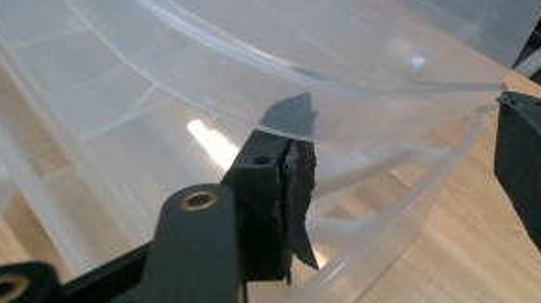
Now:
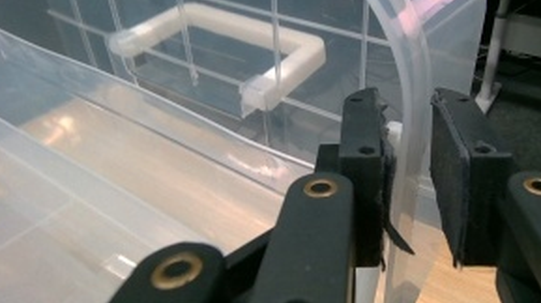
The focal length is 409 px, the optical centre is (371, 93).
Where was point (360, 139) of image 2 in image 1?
on the gripper
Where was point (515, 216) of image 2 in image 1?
on the gripper
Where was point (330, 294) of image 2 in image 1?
on the gripper
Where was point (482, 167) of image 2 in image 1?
on the gripper
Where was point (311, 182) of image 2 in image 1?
on the gripper
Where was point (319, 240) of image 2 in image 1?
on the gripper
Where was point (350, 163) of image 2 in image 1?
on the gripper
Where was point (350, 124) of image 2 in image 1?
on the gripper
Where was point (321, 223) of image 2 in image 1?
on the gripper
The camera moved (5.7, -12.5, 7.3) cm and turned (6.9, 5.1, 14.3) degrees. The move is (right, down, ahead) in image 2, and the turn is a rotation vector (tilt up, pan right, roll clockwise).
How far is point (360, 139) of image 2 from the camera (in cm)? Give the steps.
In image 1: it moves with the camera, so can't triangulate
Depth by eye ≈ 8.5 cm
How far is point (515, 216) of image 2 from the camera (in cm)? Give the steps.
In image 1: it moves with the camera, so can't triangulate
Depth by eye ≈ 6.8 cm
